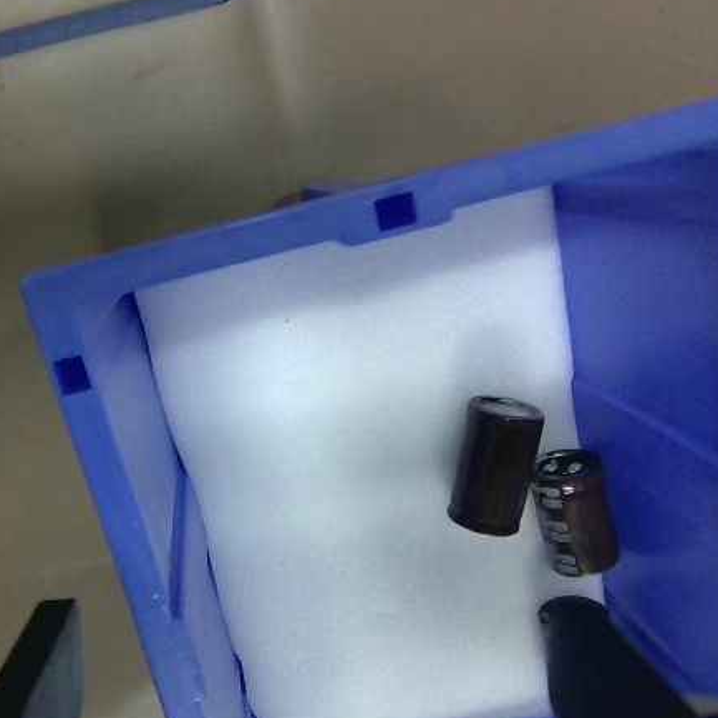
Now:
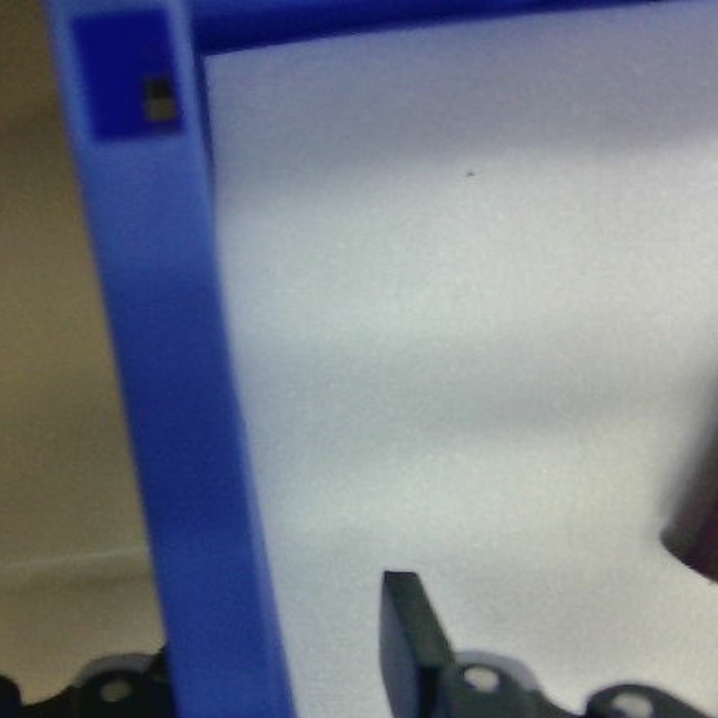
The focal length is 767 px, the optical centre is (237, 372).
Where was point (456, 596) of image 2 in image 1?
[344, 557]
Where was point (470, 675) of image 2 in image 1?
on the gripper
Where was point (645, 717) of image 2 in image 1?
on the gripper
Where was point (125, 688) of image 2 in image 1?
on the gripper
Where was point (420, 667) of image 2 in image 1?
on the gripper
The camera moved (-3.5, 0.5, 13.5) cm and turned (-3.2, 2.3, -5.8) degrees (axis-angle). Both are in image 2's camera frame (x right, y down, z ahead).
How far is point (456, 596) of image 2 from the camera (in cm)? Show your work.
In image 1: (344, 557)
Lens distortion: small
With the camera's turn undone = (344, 557) rotated by (3.2, -2.3, 5.8) degrees = (295, 520)
Parallax in x = 295 - 456 = -161 px
Pixels from centre = 295 - 237 = 58 px
Depth = (focal length * move right - pixels from centre * move ahead) / parallax = (767 * (-3.5) - 58 * 13.5) / (-161) = (-2684.5 - 783) / (-161) = -3467.5 / (-161) = 21.5 cm
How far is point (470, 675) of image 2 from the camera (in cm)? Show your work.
In image 1: it moves with the camera, so can't triangulate
Depth by eye: about 11.4 cm
